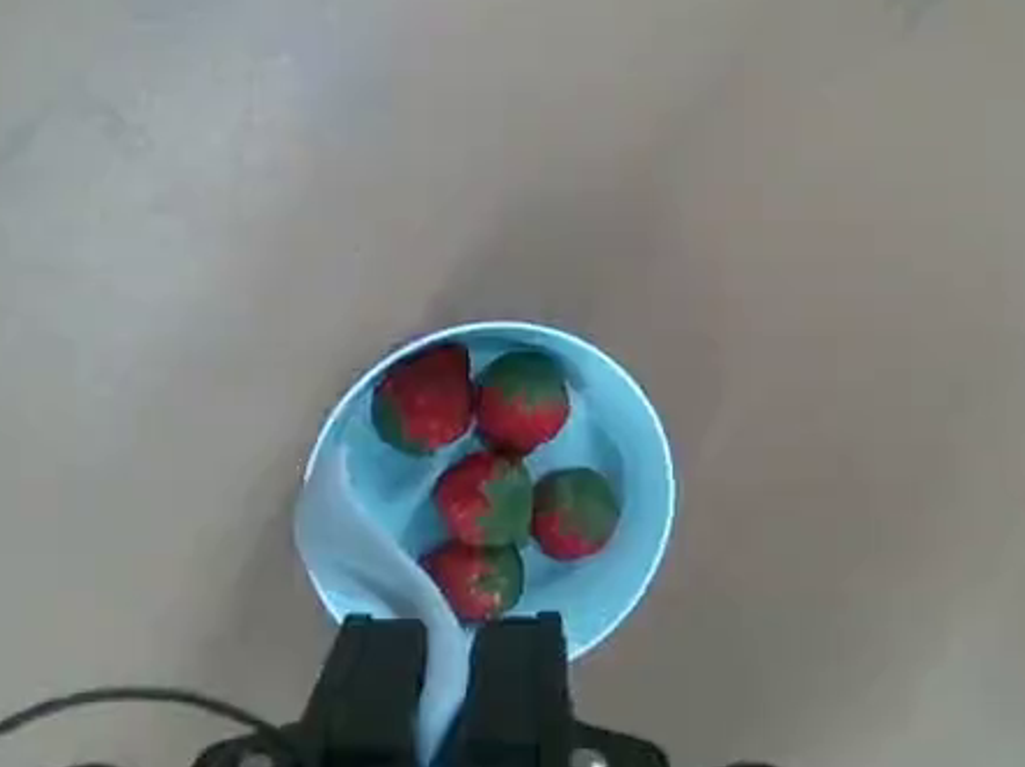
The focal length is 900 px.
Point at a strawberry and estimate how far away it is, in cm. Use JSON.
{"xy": [485, 497], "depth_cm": 28.4}
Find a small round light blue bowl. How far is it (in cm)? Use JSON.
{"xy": [613, 436], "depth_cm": 31.2}
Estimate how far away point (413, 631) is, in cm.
13.8
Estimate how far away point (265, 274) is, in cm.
30.1
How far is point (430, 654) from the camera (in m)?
0.14
